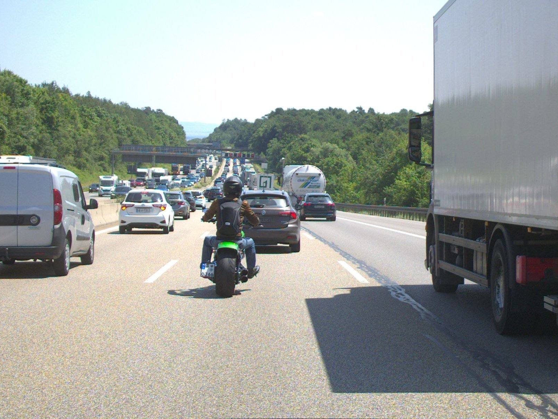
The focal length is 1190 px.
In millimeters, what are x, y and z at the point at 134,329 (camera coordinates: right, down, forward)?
(-1543, 1266, 12746)

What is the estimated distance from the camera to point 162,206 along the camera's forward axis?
1548 inches

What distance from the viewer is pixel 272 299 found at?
16083 mm

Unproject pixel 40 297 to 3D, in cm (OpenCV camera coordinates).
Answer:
(-321, 118, 1618)

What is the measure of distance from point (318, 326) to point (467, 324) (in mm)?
1704

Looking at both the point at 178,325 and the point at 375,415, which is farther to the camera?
the point at 178,325

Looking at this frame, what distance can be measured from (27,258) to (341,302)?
19.3ft

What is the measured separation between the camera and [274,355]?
10.8 metres

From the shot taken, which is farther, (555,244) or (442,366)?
(555,244)

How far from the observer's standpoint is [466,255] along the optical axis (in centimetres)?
1597

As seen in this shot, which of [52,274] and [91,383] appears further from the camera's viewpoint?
[52,274]

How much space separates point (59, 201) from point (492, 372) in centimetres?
1088

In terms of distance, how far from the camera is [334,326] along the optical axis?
42.9 feet

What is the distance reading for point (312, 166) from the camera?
79234mm

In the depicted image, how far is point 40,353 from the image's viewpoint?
10.8 meters

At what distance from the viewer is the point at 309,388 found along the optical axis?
908 centimetres

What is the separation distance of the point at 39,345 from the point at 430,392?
4264 mm

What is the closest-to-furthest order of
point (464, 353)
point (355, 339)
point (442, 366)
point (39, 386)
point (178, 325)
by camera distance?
point (39, 386) → point (442, 366) → point (464, 353) → point (355, 339) → point (178, 325)

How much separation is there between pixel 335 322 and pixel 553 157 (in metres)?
4.22

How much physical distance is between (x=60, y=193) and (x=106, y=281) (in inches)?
63.9

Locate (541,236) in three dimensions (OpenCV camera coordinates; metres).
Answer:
(2.52, 0.26, 11.43)

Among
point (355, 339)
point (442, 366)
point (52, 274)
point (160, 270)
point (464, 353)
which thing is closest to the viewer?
point (442, 366)

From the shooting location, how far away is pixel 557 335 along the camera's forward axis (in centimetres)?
1157
